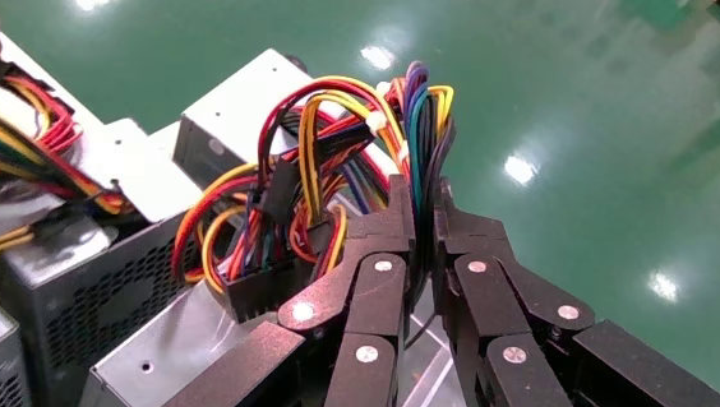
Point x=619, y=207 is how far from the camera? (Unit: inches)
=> 87.1 in
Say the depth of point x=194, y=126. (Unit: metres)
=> 0.349 m
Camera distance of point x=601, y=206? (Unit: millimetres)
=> 2160 mm
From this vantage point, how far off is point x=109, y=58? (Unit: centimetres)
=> 160.8 cm
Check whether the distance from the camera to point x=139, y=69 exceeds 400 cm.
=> no
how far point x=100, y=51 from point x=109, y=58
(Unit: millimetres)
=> 31 mm
